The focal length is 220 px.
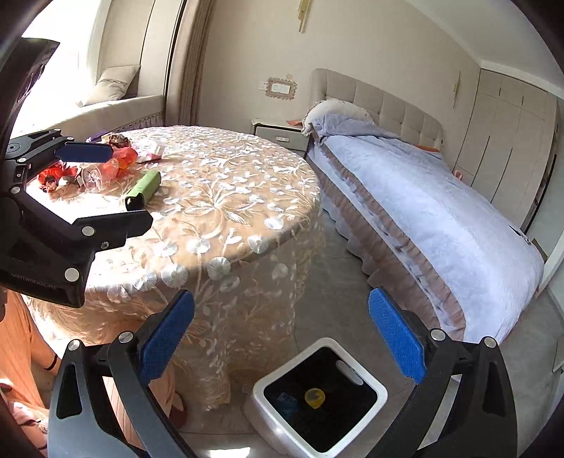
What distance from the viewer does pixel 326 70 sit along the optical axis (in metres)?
1.605

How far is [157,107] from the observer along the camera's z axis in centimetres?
114.9

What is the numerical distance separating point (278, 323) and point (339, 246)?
92.1 cm

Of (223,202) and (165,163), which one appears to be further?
(165,163)

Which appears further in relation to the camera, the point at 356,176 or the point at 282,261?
the point at 356,176

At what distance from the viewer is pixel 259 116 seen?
1844 mm

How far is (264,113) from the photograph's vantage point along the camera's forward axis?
183.9cm

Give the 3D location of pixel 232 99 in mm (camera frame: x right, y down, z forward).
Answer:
(-443, -1215, 1698)

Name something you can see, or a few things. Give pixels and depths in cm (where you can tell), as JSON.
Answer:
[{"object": "yellow scrap", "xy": [314, 397]}, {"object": "table", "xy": [219, 197], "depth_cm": 30.4}, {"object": "wrappers", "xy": [106, 166], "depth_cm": 25.1}, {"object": "cushion", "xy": [113, 85]}]

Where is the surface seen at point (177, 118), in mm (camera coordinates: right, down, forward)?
(-767, -837, 1311)

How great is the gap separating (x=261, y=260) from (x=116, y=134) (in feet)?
1.303

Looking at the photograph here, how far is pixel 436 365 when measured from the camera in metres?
0.047

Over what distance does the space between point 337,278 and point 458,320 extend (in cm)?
60.9

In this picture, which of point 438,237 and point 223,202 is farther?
point 438,237

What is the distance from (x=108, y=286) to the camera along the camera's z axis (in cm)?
14.3

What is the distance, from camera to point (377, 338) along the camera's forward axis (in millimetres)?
732

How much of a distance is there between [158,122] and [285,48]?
4.260 feet

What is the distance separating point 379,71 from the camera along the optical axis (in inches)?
65.12
